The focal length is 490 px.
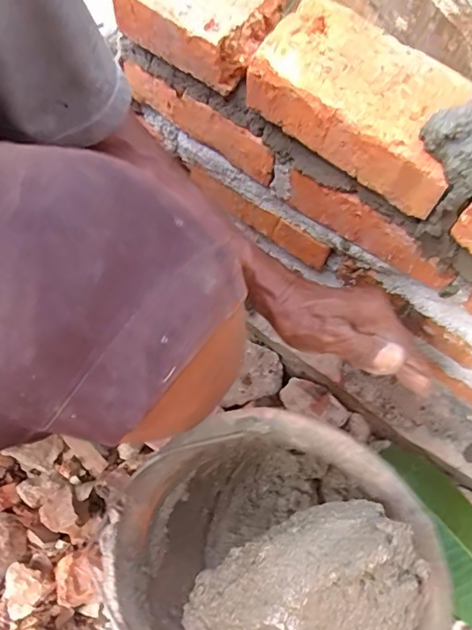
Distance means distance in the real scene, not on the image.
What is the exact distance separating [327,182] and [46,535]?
457mm

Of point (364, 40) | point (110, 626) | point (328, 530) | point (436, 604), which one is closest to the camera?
point (328, 530)

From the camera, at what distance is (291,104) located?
0.35 metres

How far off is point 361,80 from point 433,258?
0.442 feet

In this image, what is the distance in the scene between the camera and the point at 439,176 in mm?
324

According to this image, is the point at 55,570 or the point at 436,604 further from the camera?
the point at 55,570

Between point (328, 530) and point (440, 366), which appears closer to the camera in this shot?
point (328, 530)

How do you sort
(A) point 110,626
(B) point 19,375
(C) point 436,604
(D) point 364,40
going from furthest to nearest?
(A) point 110,626
(D) point 364,40
(C) point 436,604
(B) point 19,375

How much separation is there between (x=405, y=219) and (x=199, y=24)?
199 mm

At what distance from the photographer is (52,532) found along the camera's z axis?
51.8 centimetres

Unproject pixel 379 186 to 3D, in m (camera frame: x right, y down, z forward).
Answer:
(0.100, -0.089, 0.361)

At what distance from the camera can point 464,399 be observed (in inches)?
19.90

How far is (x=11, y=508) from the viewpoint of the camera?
20.75 inches

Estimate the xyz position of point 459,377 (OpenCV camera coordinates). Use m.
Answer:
(0.217, 0.062, 0.479)

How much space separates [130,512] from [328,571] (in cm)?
19.5

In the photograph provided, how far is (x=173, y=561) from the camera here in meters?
0.42

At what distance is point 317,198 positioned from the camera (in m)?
0.42

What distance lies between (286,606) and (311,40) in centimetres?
35.8

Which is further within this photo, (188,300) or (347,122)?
(347,122)

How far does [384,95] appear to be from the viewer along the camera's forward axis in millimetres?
344

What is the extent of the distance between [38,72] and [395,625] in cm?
36.6

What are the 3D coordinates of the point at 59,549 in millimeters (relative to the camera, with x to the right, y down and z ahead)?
(-196, 260, 519)

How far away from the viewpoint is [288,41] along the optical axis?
356mm
